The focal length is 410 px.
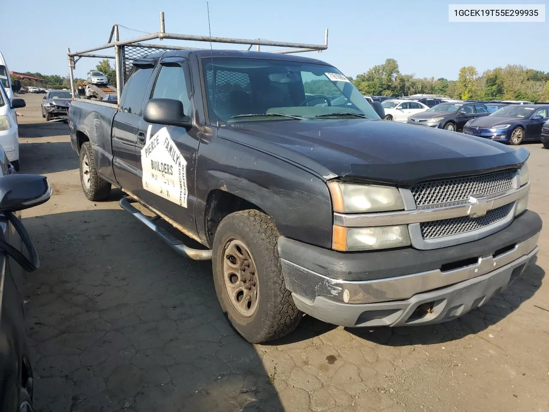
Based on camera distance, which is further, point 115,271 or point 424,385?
point 115,271

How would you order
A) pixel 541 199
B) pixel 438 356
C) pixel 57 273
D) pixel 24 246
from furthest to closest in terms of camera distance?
pixel 541 199 > pixel 57 273 > pixel 438 356 > pixel 24 246

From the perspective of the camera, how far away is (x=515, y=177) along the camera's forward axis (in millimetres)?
2715

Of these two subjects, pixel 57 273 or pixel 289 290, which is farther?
pixel 57 273

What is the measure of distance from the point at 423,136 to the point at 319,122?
29.0 inches

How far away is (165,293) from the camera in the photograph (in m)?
3.46

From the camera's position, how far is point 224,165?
8.76ft

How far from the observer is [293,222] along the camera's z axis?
7.20 feet

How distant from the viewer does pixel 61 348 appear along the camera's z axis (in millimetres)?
2697

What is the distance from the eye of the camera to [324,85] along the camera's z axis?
3.73 m

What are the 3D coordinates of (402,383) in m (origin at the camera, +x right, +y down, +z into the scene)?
(0.76, 1.05, 2.43)

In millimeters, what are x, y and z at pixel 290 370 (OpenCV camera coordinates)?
(99, 1009, 2525)

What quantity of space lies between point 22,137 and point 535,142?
18.5 metres

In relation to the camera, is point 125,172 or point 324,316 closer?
point 324,316

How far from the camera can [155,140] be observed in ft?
11.6

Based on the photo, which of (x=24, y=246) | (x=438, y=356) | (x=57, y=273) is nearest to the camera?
(x=24, y=246)

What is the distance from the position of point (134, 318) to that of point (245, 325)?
0.95 meters

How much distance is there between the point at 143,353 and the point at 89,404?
0.48 meters

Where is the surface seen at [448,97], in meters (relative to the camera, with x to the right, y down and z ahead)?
(28.94, -18.05, 68.31)

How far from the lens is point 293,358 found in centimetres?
264

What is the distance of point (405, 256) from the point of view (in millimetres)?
2057

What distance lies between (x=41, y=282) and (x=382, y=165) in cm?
313

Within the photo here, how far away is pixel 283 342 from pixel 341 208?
48.8 inches
